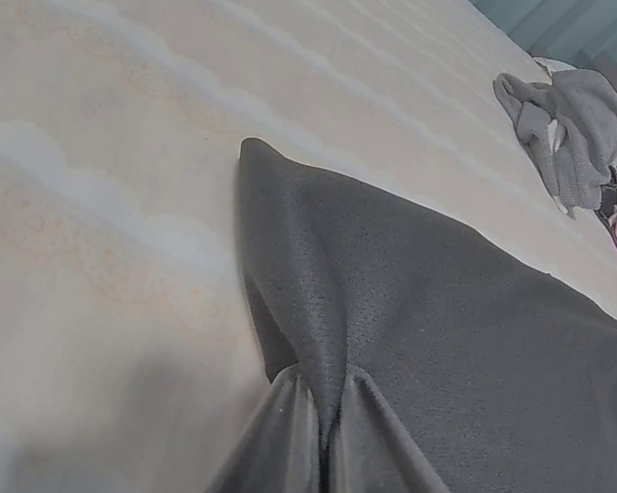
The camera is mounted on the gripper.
I want the depth gap: how far behind the spot at pixel (107, 280) is the spot at pixel (423, 276)?
2.0 inches more distance.
What is the distance between the camera and the spot at pixel (85, 104)?
Around 4.4 inches.
Distance of the spot at pixel (303, 31) from the lens?
That's 8.5 inches.
Which one's nearer, the spot at pixel (338, 74) or the spot at pixel (559, 120)?
The spot at pixel (338, 74) is closer.
